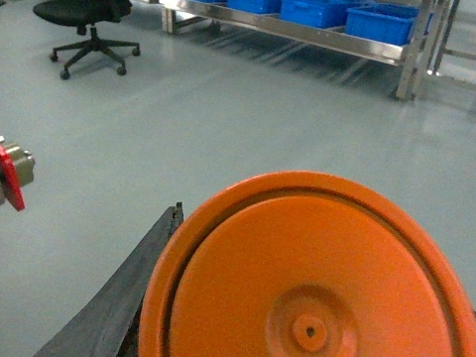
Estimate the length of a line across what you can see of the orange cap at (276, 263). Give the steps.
Actual size ≈ 5.0 cm
Endpoints: (156, 263), (449, 263)
Size in the image = 449 - 156 = 293 px
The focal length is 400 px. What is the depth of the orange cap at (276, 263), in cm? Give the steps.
Distance = focal length * actual size / size in the image = 400 * 5.0 / 293 = 6.8 cm
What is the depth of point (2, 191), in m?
0.527
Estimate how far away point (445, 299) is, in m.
0.065
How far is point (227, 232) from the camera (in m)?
0.067
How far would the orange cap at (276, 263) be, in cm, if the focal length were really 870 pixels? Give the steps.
Distance = focal length * actual size / size in the image = 870 * 5.0 / 293 = 14.8 cm
